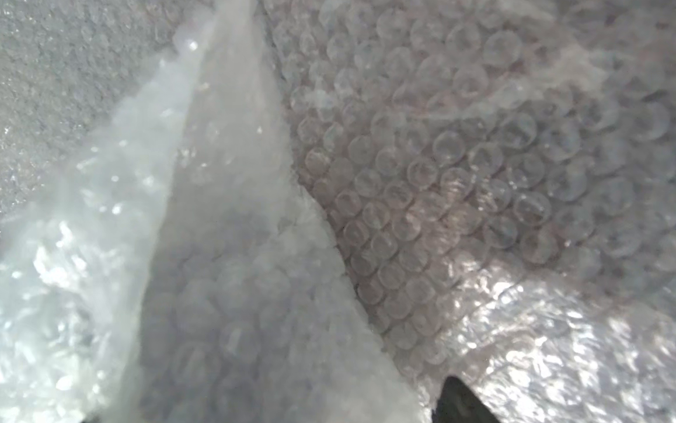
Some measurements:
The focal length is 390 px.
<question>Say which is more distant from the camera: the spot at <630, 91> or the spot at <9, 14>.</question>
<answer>It's the spot at <9, 14>.</answer>
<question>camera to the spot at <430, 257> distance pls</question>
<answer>Looks like 139mm.</answer>
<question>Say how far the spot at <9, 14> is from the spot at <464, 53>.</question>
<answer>I get 229mm.</answer>
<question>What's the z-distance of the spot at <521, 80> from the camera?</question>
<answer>Somewhere near 115mm.</answer>
